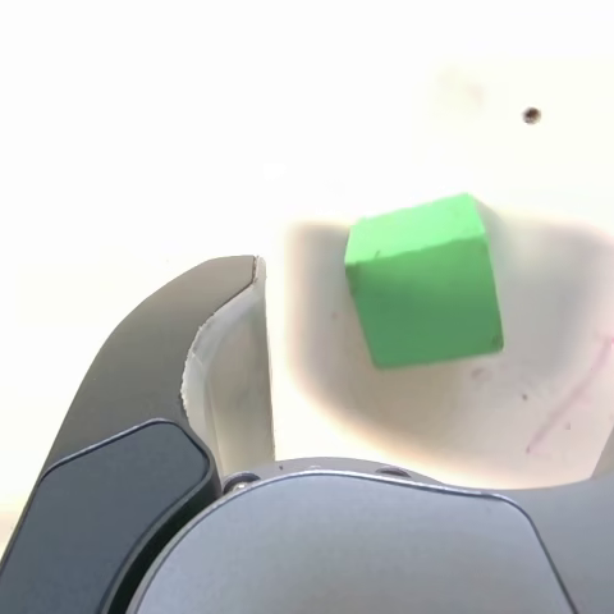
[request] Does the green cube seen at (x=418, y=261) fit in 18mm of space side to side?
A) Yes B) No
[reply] B)
